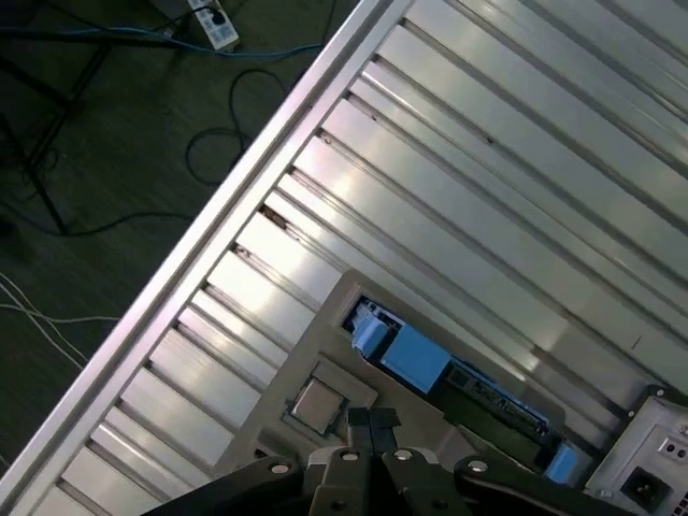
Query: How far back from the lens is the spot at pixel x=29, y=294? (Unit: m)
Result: 1.177
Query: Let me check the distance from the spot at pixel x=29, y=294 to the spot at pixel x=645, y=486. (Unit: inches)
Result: 55.0
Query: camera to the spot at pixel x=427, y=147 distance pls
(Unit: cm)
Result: 36.2
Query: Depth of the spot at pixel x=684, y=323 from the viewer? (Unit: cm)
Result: 35.8
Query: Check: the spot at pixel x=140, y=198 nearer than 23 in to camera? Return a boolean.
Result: False
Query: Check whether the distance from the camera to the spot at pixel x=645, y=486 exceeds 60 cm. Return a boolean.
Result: False
